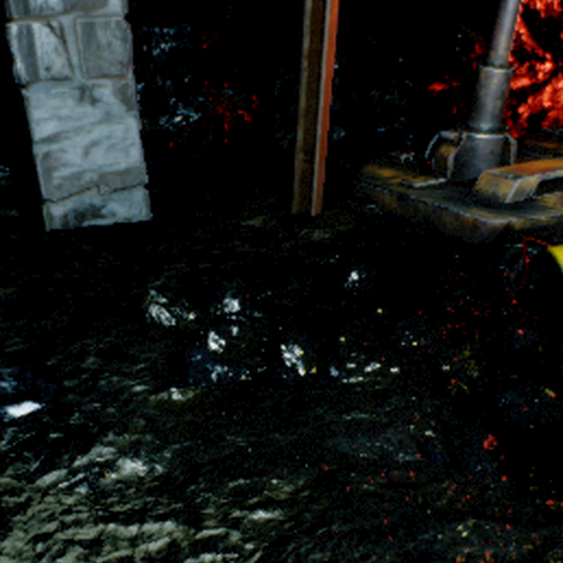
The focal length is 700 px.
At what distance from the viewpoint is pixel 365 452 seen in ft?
8.60

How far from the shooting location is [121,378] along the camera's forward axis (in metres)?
2.94

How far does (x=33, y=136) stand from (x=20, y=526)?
11.1 feet

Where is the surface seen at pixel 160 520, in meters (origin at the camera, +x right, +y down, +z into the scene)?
(-0.39, 0.77, 2.14)

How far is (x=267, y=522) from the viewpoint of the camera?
214cm

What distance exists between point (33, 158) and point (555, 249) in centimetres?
343

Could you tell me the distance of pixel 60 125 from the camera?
486cm

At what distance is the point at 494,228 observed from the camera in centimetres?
453

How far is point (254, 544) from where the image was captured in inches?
80.0

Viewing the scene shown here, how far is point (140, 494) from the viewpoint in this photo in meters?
2.29

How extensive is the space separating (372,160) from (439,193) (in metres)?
1.32

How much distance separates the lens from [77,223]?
16.8ft

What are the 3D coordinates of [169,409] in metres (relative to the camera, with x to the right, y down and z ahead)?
(-0.47, 0.54, 2.80)

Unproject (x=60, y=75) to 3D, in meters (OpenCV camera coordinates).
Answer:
(-1.51, -1.36, 4.77)

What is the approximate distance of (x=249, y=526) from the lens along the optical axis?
211cm

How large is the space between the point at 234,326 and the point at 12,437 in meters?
1.22
